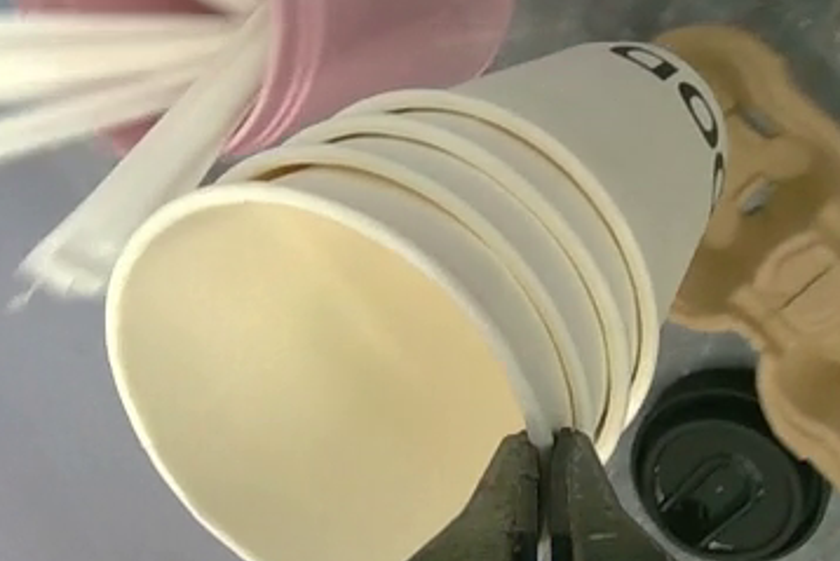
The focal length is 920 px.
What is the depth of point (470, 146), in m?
0.156
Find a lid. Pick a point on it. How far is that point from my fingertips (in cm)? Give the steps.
Where the fingertips would meet: at (547, 442), depth ~ 14.9 cm
Lid: at (723, 489), depth ~ 40.2 cm
Ahead = object depth - fingertip depth = 40.2 - 14.9 = 25.3 cm
Right of the fingertips ~ 7.4 cm
Down from the fingertips ~ 5.2 cm
Total distance = sqrt(ahead**2 + right**2 + down**2) = sqrt(25.3**2 + 7.4**2 + 5.2**2) = 26.9 cm
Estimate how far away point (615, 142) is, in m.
0.188
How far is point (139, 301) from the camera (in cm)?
16.3
